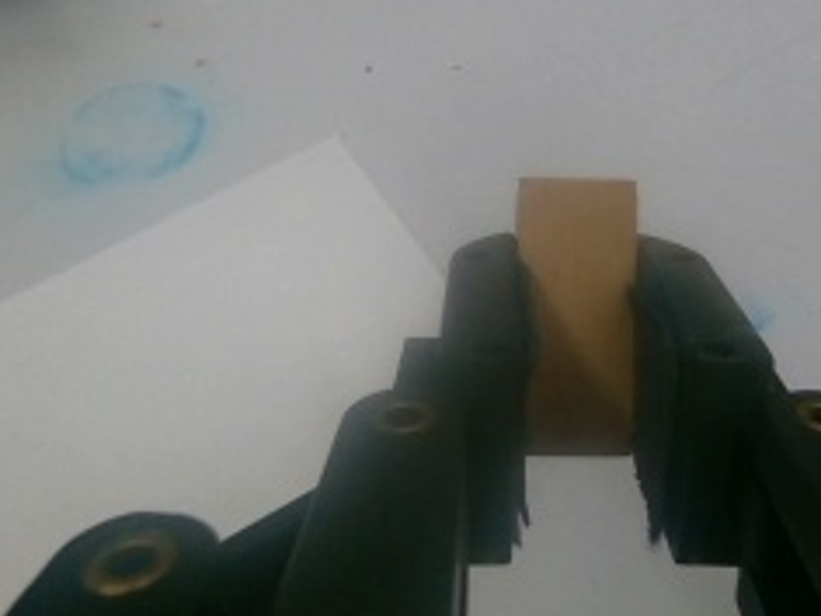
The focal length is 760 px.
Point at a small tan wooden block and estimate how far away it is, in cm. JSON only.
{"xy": [575, 308], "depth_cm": 10.0}
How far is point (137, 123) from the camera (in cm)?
25.6
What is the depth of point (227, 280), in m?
0.223
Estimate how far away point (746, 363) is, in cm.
7.6
